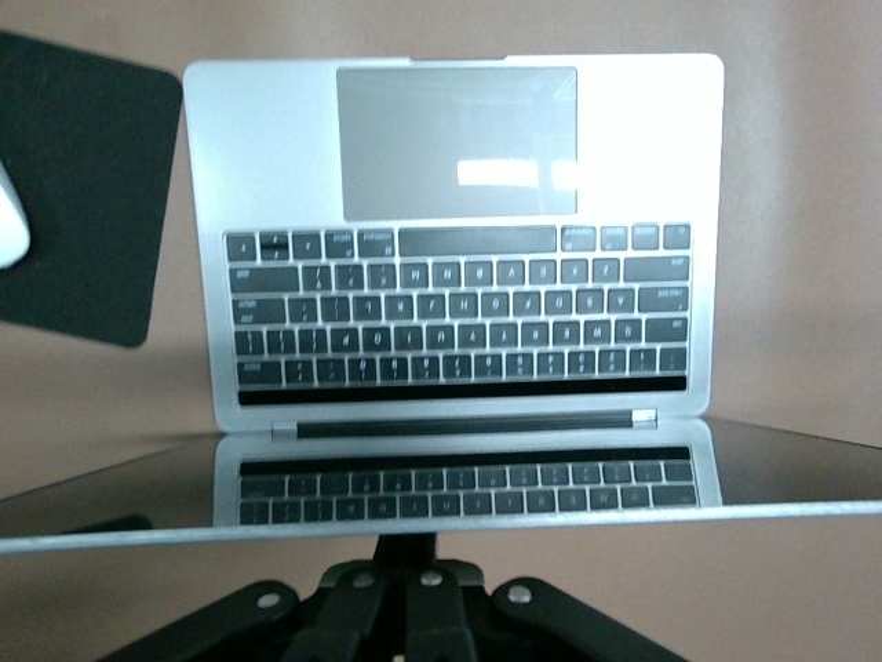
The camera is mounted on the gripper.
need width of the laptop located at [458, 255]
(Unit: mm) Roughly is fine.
About 303mm.
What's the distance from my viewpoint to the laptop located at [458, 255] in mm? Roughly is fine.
About 312mm.
